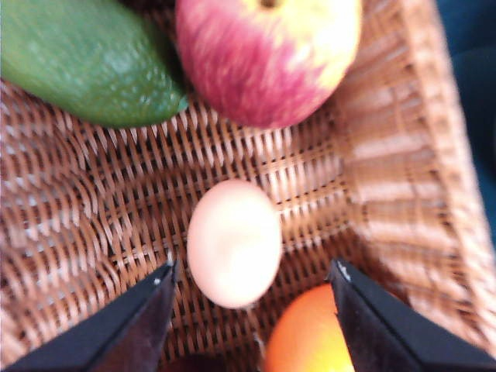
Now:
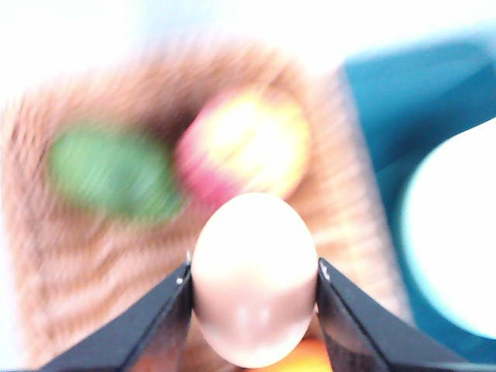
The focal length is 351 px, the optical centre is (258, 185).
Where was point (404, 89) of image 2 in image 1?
out of view
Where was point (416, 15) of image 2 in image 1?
out of view
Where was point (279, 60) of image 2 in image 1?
out of view
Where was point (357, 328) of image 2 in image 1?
on the gripper
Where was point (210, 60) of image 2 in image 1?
out of view
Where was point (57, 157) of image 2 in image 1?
out of view
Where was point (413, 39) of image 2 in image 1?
out of view
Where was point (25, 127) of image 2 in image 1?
out of view
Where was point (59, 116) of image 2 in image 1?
out of view
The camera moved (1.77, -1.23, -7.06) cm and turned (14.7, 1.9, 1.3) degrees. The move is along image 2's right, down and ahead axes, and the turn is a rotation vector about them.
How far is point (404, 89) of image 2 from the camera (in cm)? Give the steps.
Same point in image 1: out of view, so can't triangulate
Depth by eye ≈ 30.0 cm
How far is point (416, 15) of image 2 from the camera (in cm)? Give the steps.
Same point in image 1: out of view, so can't triangulate
Depth by eye ≈ 31.6 cm
